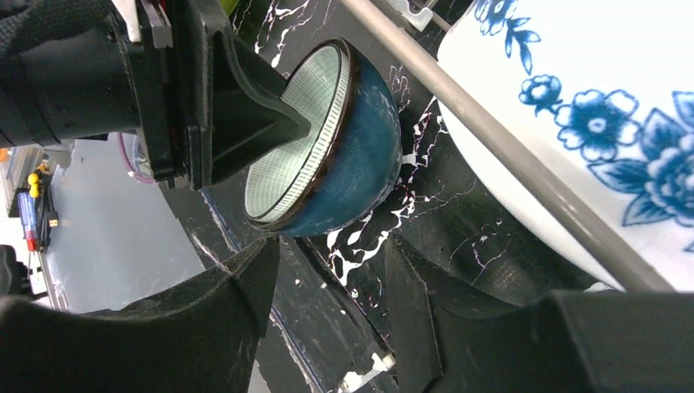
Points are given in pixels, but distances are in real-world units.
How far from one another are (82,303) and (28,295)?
155.1 centimetres

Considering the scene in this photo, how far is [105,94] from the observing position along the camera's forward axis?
0.143m

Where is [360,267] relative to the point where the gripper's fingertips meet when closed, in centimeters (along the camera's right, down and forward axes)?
(1.8, 3.3, 11.9)

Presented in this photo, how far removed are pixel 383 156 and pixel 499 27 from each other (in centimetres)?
11.3

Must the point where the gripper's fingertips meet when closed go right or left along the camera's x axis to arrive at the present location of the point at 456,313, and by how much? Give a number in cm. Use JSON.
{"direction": "right", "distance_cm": 2.7}

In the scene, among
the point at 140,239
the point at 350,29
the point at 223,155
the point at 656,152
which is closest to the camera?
the point at 656,152

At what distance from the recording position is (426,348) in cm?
7.2

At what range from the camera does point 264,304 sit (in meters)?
0.120

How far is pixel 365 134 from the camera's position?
0.175 m

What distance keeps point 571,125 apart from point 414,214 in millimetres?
184

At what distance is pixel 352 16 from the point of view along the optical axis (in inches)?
11.03

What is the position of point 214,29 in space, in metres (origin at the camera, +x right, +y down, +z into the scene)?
(-0.048, -0.061, 0.127)

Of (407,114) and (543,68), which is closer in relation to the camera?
(543,68)

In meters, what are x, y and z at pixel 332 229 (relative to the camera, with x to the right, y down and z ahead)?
(-0.009, 0.017, 0.206)

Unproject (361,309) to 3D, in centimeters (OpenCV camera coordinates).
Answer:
(1.0, 8.2, 26.7)

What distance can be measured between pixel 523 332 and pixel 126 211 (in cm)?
57.8

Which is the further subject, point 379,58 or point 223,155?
point 379,58

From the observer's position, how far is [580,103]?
0.061 m

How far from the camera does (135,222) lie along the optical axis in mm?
491

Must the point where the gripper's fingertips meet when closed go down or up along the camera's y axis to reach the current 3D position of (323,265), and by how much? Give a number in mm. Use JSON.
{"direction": "down", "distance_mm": 36}

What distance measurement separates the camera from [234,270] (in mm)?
99

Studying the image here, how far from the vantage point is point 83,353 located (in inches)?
1.66

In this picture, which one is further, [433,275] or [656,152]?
[433,275]

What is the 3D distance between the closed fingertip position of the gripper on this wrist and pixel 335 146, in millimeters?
46

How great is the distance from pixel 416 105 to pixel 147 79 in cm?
16.8

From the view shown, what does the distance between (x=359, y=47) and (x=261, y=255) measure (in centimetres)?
21.3

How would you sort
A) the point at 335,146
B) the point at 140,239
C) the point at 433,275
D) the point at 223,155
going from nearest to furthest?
the point at 433,275 < the point at 335,146 < the point at 223,155 < the point at 140,239
